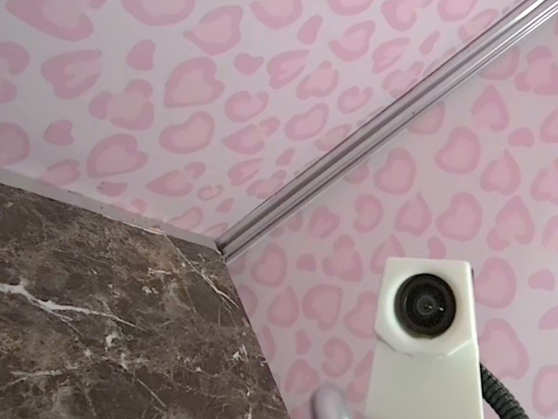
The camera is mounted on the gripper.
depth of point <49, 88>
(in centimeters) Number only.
61.3
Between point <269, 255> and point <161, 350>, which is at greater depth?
point <269, 255>
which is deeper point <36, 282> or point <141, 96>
point <141, 96>
